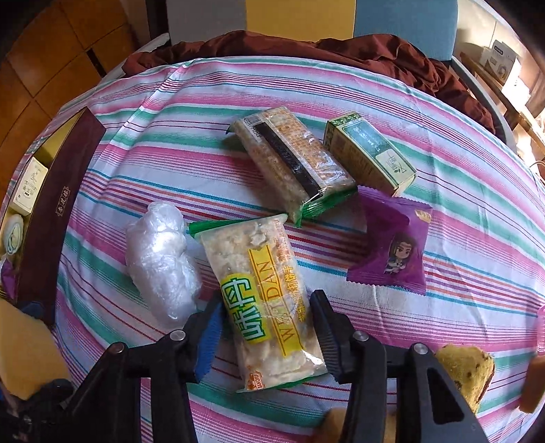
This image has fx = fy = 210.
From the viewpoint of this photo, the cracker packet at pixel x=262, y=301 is 0.100 m away.
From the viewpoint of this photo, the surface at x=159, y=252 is 0.102 m away.
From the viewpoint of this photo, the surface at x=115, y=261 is 0.133 m away.
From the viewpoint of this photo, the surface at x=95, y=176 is 0.179 m away.
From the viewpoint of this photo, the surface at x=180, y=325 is 0.103 m away.
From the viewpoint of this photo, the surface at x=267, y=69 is 0.228 m away.
